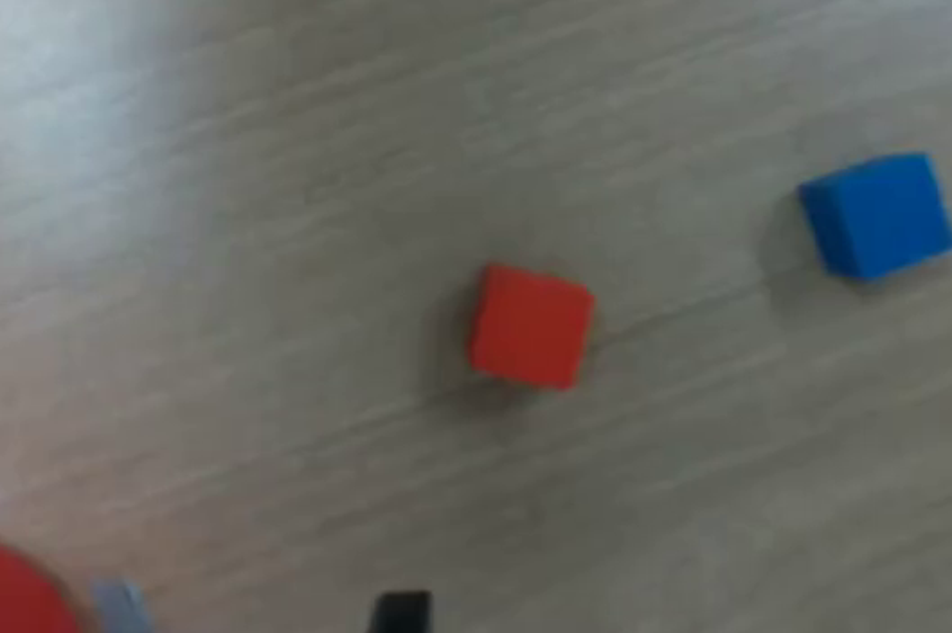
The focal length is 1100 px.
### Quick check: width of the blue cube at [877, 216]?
34 millimeters

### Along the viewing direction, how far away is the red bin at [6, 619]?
239 millimeters

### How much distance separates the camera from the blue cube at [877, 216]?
272 millimeters

